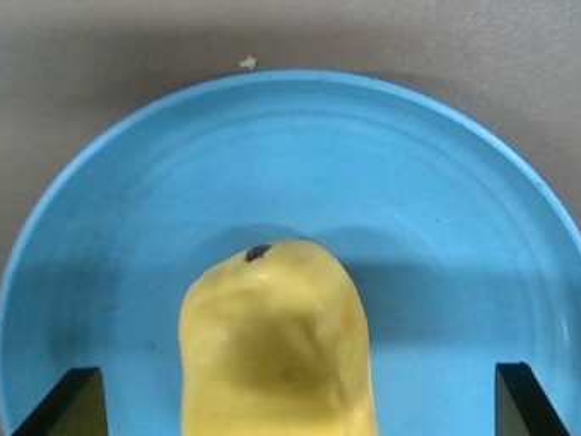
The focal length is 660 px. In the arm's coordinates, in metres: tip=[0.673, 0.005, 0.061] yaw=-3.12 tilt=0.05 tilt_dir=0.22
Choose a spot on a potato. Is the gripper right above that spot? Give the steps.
Potato: pixel (277, 409)
Going straight down, the gripper lands at: (308, 345)
Gap right in the image: about -0.008 m
Gap up in the image: about -0.017 m
Image right, in the arm's axes = (cos(yaw), sin(yaw)) = (cos(-3.12), sin(-3.12)) = (-1.000, -0.022)
Image up, in the arm's axes = (-sin(yaw), cos(yaw)) = (0.022, -1.000)
Move = gap right * image right + gap up * image up = -0.008 * (-1.000, -0.022) + (-0.017) * (0.022, -1.000) = (0.008, 0.017) m
Goal = tip + move = (0.673, 0.005) + (0.008, 0.017) = (0.681, 0.022) m
Distance to move = sqrt(0.008^2 + 0.017^2) = 0.019 m
Lined up (within 0.02 m)? 0.019 < 0.02, so yes
